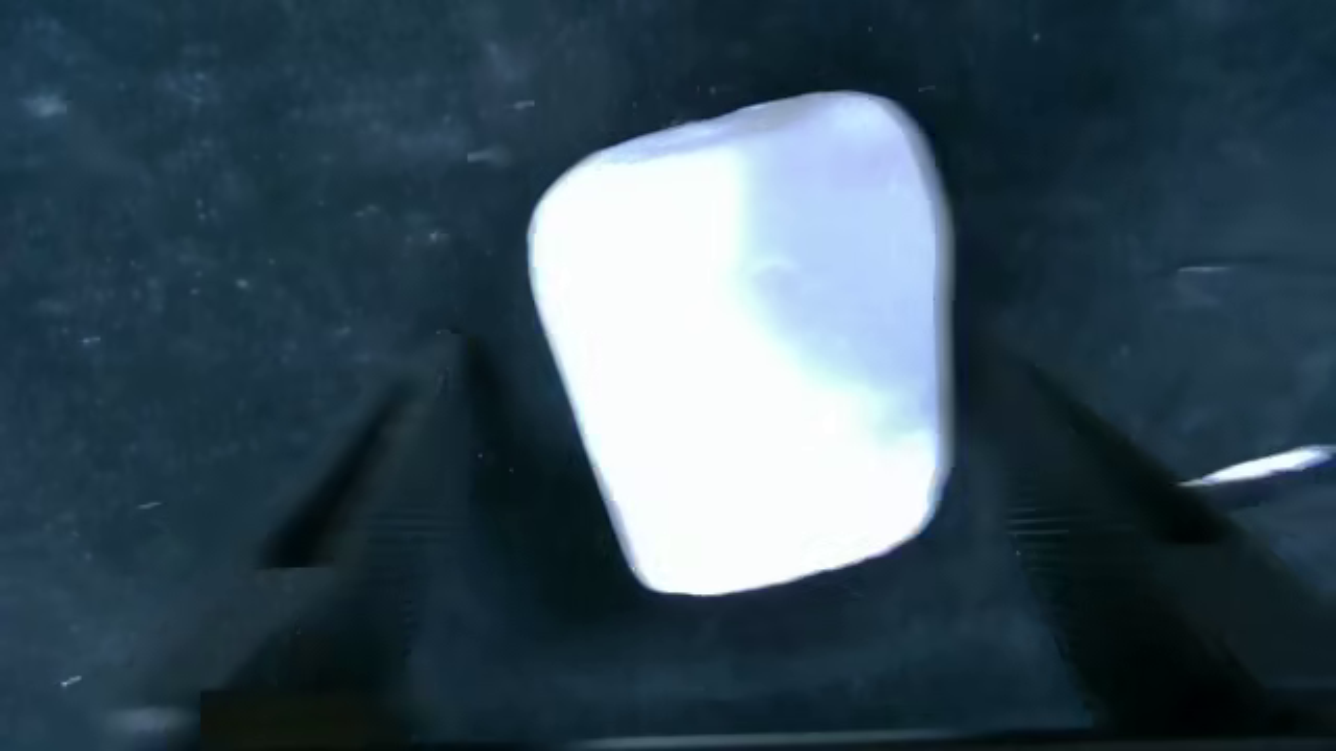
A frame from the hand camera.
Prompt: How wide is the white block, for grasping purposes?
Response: 6.3 cm

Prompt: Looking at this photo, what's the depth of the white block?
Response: 10.3 cm

